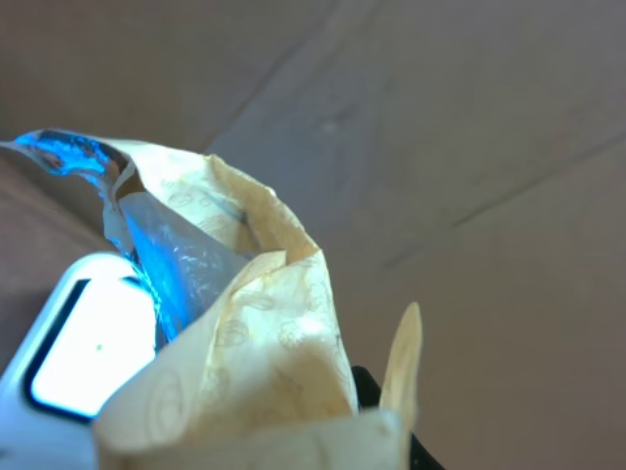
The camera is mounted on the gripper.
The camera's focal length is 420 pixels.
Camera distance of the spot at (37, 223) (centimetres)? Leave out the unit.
31.8

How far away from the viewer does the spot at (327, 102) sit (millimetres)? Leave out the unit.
237

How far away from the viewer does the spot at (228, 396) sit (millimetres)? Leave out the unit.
68

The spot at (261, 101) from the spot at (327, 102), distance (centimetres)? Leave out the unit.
4.0

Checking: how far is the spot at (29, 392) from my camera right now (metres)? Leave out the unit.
0.212

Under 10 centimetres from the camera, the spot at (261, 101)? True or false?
false

